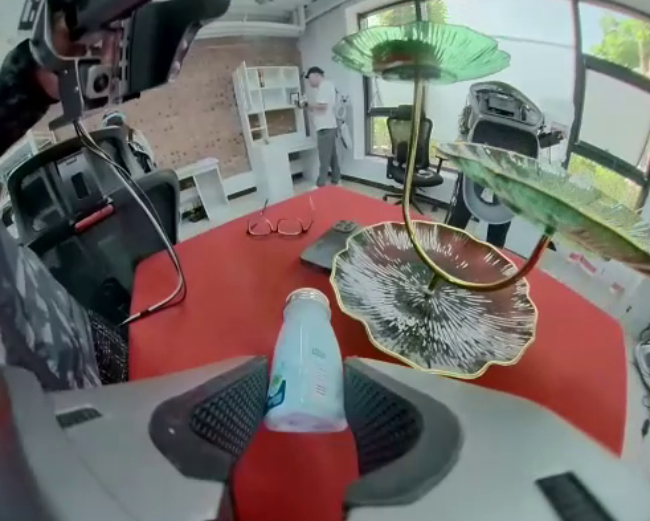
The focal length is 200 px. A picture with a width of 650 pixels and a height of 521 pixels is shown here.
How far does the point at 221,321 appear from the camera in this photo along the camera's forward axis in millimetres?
246

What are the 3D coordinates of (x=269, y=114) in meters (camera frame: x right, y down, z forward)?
(-0.868, -2.384, 2.745)

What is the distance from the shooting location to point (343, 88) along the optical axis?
2.492m

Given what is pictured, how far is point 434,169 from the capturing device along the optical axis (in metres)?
2.211

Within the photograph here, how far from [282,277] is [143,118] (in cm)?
337.4

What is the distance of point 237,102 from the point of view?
243.6 centimetres

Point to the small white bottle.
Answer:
[307, 367]

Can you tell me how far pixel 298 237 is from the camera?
39.9 centimetres

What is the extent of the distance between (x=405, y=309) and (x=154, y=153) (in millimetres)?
3455

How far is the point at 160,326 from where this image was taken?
235 millimetres

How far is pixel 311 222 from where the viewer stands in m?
0.445

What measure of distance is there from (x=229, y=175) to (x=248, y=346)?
3.438m

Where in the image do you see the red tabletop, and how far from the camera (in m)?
[229,280], 0.311 m

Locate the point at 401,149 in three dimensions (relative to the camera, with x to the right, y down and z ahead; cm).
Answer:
(92.4, -130.4, 212.4)

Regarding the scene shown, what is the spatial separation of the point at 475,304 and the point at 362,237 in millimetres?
175

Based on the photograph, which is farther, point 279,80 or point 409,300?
point 279,80

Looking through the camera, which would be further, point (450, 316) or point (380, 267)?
point (380, 267)

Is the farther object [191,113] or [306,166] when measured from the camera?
[306,166]

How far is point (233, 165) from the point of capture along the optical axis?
289.4cm
